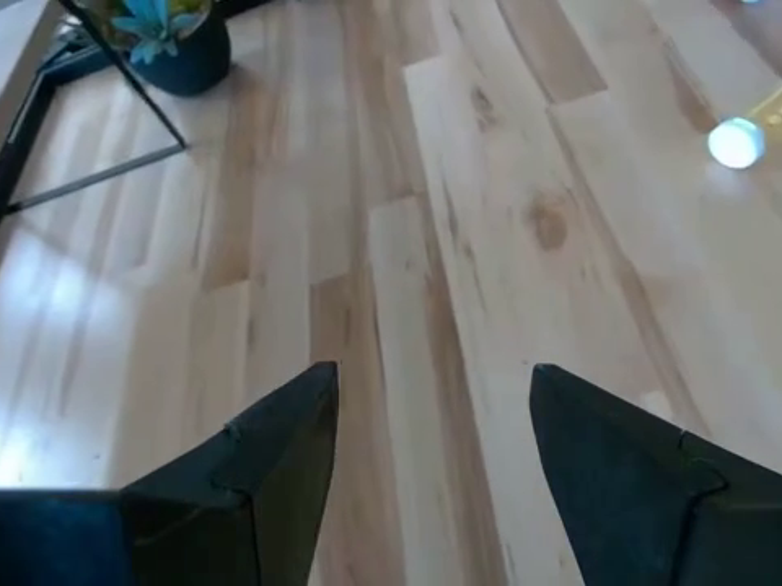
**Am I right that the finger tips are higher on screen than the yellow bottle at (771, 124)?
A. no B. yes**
A.

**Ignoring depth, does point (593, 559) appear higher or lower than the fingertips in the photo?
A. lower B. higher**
A.

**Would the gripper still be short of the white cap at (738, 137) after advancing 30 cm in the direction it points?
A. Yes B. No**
B.

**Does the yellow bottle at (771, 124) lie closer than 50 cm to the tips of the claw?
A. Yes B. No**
A.

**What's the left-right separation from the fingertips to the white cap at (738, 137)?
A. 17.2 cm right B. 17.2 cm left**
A.

